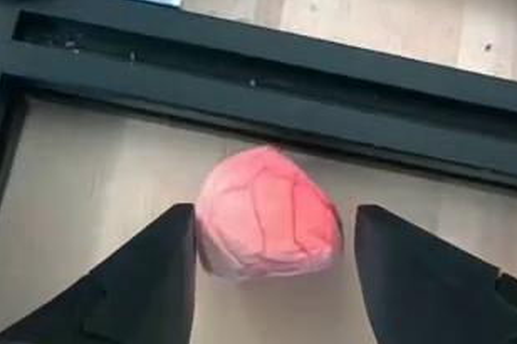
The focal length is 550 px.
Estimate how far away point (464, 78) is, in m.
0.111
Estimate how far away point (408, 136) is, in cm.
10.9
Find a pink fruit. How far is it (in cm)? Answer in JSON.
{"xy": [267, 218], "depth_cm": 10.5}
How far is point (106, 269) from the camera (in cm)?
7.5
